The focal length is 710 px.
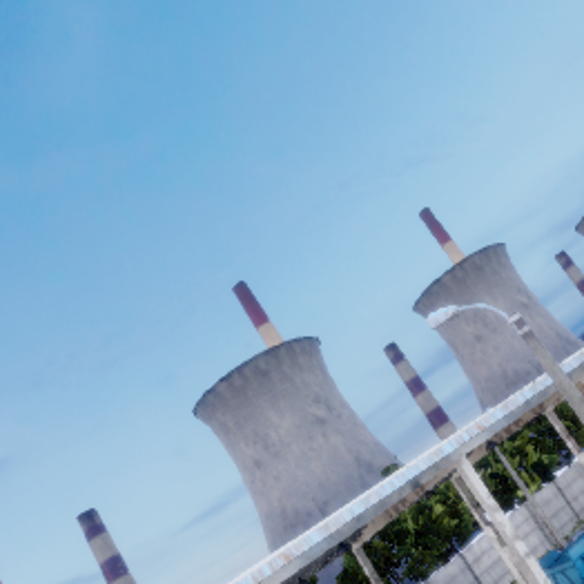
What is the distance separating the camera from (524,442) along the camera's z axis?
174 feet

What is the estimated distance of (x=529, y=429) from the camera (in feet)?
186

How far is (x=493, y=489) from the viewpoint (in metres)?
52.1

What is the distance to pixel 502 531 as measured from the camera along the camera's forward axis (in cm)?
2056

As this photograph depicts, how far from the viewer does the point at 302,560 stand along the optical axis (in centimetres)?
1916

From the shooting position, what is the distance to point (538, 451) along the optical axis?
54.0 m
